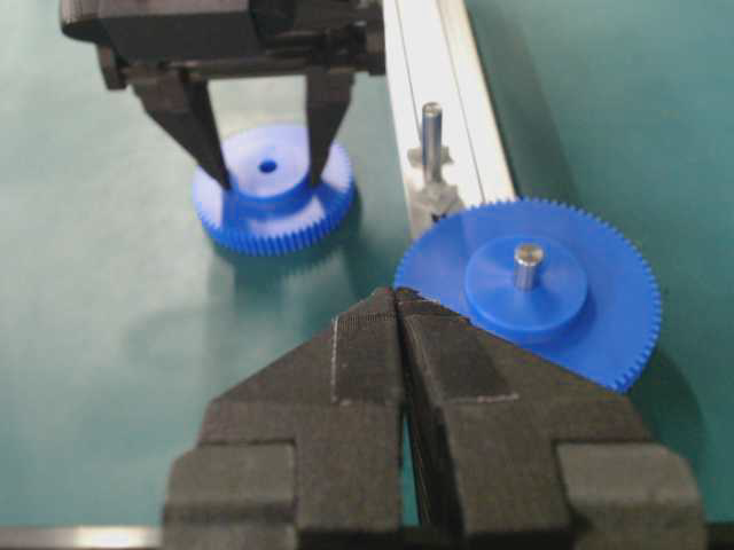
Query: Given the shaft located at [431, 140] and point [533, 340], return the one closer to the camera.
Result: Point [533, 340]
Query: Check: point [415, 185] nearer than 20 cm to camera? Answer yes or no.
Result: No
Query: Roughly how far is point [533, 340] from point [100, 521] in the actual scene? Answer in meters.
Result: 0.222 m
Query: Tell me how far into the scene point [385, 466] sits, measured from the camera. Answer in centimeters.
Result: 7.8 cm
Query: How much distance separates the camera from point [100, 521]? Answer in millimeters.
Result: 357 mm
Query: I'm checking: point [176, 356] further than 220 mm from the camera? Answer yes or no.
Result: Yes
